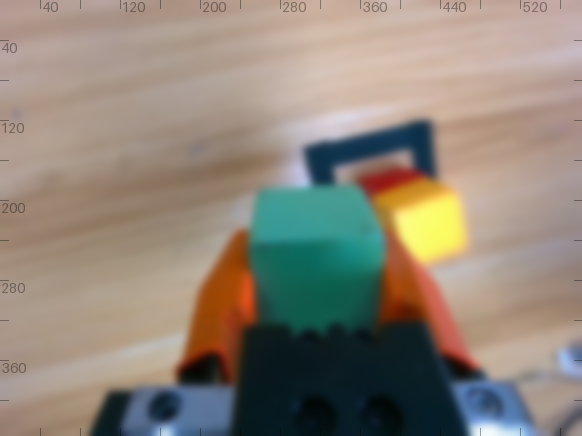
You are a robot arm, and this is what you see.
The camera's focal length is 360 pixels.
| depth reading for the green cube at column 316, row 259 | 107 millimetres. |
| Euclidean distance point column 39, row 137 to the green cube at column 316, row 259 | 241 millimetres. |
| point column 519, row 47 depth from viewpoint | 268 millimetres. |
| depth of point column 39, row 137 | 247 millimetres. |
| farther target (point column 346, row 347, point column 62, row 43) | Point column 62, row 43. |
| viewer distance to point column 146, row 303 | 289 millimetres. |
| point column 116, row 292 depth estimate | 283 millimetres. |
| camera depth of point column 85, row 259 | 274 millimetres. |
